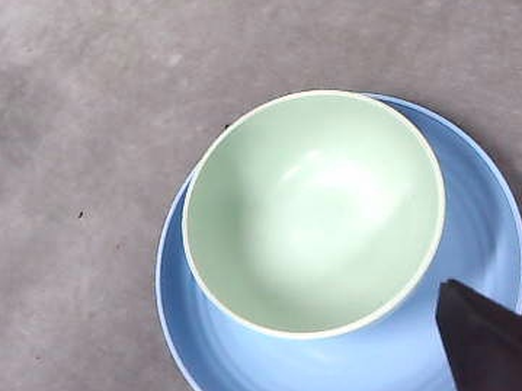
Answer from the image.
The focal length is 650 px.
Should the operator aim the camera further right or left to frame the blue plate at column 370, row 388 in the middle?
Answer:
right
If a hand at the photo's centre reaches for the blue plate at column 370, row 388, does it go right or left?
Answer:
right
